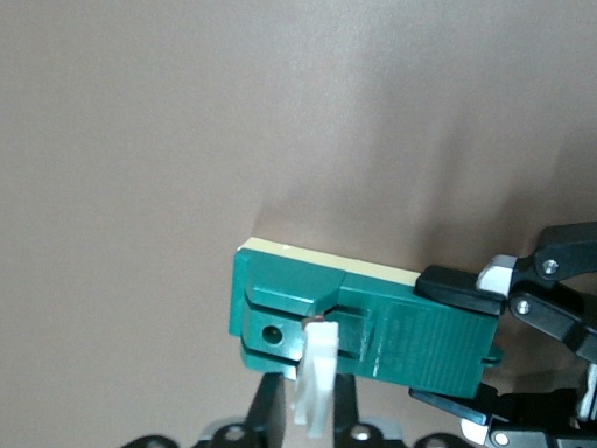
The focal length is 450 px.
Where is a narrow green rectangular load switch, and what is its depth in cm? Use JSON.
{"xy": [406, 338], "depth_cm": 19.1}
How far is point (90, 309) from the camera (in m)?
0.26
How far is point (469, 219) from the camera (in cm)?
20.3
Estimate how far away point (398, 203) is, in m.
0.21
